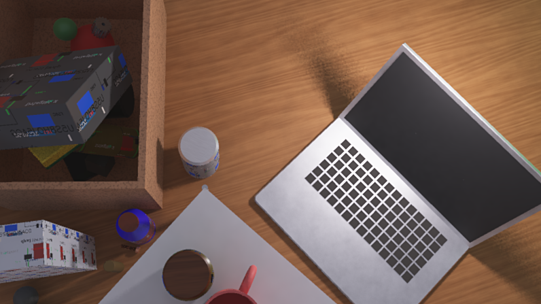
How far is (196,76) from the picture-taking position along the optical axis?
40.49 inches

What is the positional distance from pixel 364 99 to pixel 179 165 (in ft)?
1.175

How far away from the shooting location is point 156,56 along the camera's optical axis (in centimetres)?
89.1

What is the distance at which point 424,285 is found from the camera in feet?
3.149

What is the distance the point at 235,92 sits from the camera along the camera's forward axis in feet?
3.372

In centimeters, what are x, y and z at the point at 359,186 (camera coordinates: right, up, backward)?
(16.5, -6.4, -99.2)

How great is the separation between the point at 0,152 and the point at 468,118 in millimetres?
754

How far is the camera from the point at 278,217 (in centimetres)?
96.6

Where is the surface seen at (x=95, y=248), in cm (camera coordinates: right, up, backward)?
(-30.8, -17.0, -93.8)

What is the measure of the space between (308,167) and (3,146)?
510 millimetres

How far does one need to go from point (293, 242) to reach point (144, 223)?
27.4cm

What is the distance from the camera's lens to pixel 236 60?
3.423 ft

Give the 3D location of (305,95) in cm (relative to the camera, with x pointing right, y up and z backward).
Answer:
(6.8, 10.9, -103.8)

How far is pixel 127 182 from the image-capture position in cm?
75.1

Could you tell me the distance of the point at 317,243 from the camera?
3.153 ft

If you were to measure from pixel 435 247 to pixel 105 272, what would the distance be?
1.944ft

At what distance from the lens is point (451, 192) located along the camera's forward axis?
0.946 m
